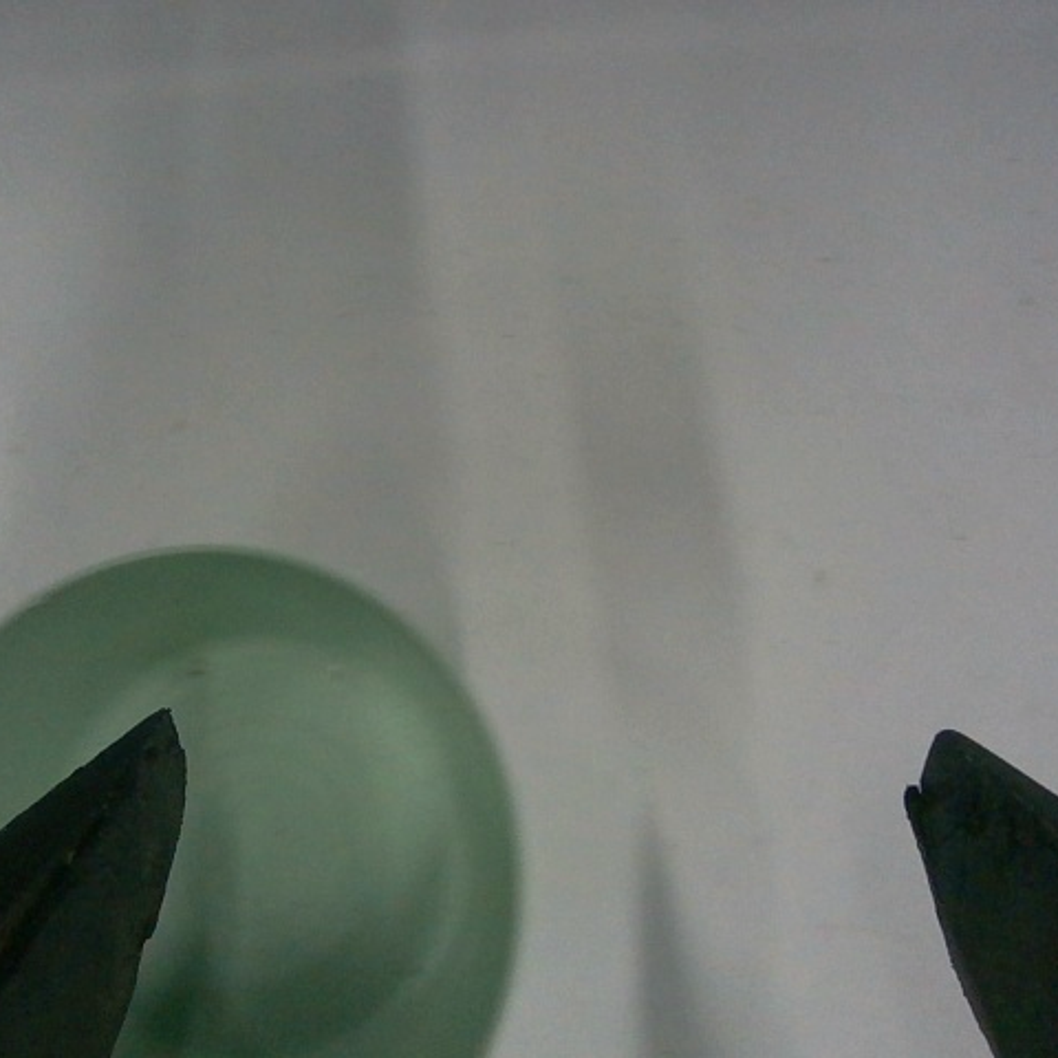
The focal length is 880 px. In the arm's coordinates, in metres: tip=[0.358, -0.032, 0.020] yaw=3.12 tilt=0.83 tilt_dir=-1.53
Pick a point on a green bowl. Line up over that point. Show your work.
Green bowl: pixel (336, 920)
Spot straight below the gripper: (543, 780)
Error right in the image ≈ -0.044 m
Error up in the image ≈ -0.030 m
Image right, in the arm's axes = (cos(yaw), sin(yaw)) = (cos(3.12), sin(3.12)) = (-1.000, 0.022)
Image up, in the arm's axes = (-sin(yaw), cos(yaw)) = (-0.022, -1.000)
Move = error right * image right + error up * image up = -0.044 * (-1.000, 0.022) + (-0.030) * (-0.022, -1.000) = (0.045, 0.029) m
Target = tip + move = (0.358, -0.032) + (0.045, 0.029) = (0.403, -0.003) m
Distance to move = sqrt(0.045^2 + 0.029^2) = 0.054 m
Lined up before moving (within 0.02 m)? 0.054 >= 0.02, so no
